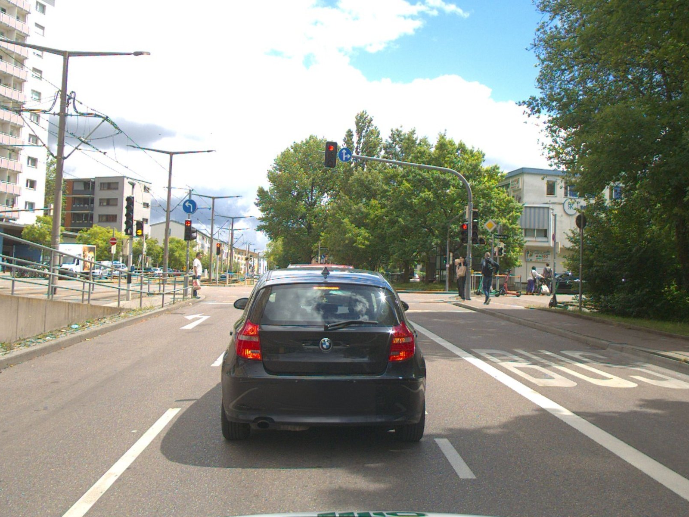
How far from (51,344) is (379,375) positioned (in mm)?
7713

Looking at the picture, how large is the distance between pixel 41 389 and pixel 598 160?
439 inches

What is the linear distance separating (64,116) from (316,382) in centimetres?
2657

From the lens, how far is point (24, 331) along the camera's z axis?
448 inches

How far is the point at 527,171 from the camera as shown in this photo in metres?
62.9

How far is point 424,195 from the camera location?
56035mm

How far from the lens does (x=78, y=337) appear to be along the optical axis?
12.3 m

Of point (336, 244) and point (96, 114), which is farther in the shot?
point (336, 244)

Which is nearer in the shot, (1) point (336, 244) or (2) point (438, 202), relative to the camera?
(2) point (438, 202)

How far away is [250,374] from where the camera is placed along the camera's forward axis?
530 cm

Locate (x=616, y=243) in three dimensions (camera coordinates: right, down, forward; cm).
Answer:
(828, -43, 2129)

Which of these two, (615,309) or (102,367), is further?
(615,309)

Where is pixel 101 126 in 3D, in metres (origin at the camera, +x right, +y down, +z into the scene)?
(-10.05, -5.18, 28.61)

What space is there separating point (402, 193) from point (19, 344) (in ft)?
168

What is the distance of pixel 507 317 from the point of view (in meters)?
20.1

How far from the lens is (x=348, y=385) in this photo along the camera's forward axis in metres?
5.25

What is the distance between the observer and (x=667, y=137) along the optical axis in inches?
581

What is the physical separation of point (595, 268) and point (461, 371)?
13.4m

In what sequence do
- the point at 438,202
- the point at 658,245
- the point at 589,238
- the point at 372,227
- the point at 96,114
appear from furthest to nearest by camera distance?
1. the point at 372,227
2. the point at 438,202
3. the point at 96,114
4. the point at 589,238
5. the point at 658,245

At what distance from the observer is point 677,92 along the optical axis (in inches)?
661

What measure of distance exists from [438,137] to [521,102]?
182 ft

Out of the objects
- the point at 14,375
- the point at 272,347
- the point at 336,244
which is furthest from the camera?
the point at 336,244

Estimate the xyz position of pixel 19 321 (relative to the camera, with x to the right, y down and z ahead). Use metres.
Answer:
(-5.25, 0.97, 11.15)
